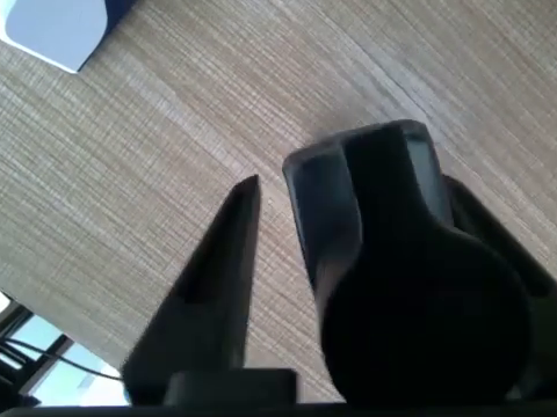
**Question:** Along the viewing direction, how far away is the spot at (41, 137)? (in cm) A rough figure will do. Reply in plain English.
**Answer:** The spot at (41, 137) is at a depth of 18 cm.

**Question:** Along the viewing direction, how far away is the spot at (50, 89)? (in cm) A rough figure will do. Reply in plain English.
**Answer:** The spot at (50, 89) is at a depth of 17 cm.

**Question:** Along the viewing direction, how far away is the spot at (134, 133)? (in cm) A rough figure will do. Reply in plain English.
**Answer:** The spot at (134, 133) is at a depth of 17 cm.

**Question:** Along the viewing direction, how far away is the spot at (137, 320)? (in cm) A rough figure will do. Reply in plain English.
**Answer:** The spot at (137, 320) is at a depth of 19 cm.

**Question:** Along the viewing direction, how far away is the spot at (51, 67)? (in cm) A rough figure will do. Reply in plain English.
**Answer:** The spot at (51, 67) is at a depth of 17 cm.

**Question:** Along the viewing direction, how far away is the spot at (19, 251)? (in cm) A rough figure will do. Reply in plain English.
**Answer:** The spot at (19, 251) is at a depth of 19 cm.

